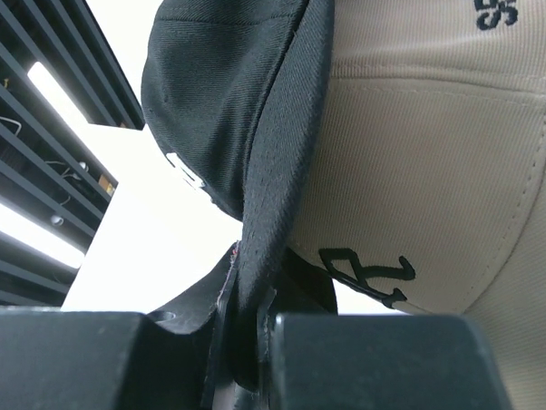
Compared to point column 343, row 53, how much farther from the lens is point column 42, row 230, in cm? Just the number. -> 226
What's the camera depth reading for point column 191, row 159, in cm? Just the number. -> 14
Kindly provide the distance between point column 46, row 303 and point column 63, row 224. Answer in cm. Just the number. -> 61
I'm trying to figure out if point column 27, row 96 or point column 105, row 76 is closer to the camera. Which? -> point column 27, row 96
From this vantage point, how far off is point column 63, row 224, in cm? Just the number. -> 259
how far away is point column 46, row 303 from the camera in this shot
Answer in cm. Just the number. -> 259
